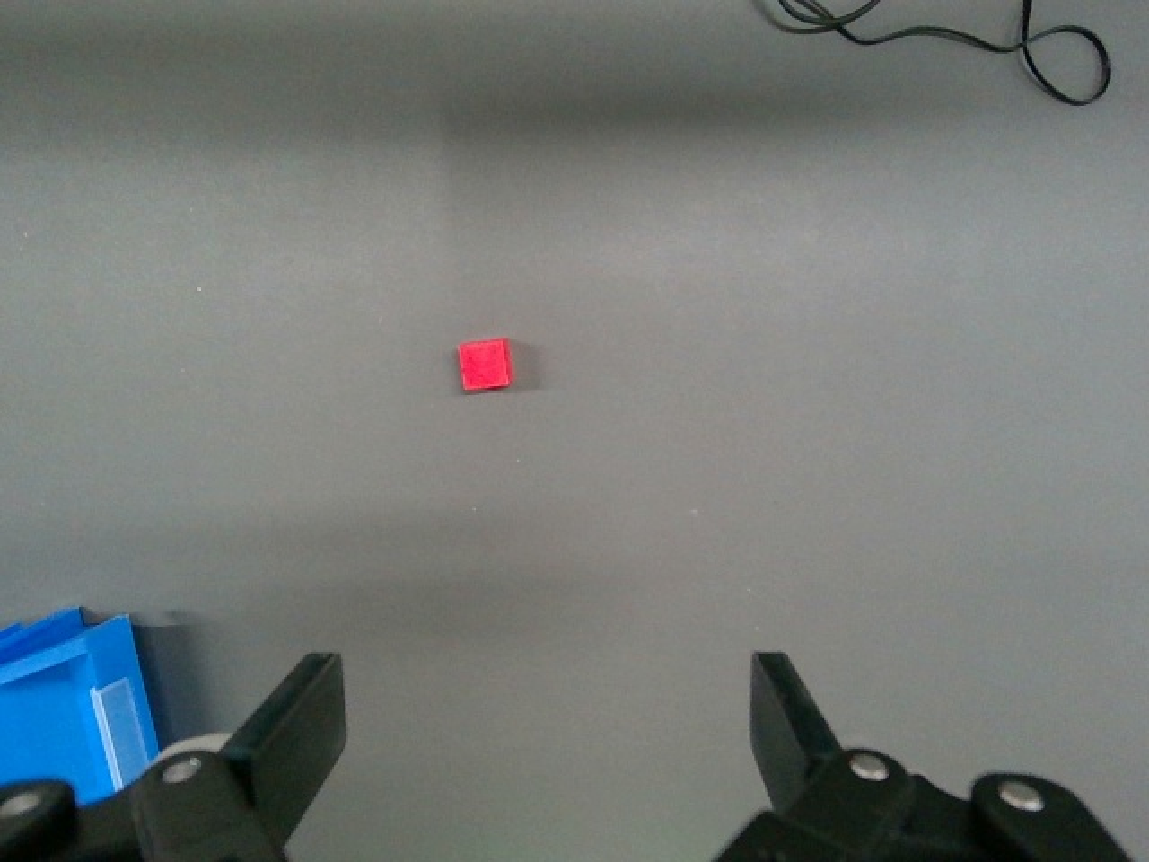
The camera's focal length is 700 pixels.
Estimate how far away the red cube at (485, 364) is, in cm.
58.8
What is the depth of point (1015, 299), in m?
0.564
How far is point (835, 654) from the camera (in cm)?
61.5
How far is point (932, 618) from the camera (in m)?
0.610
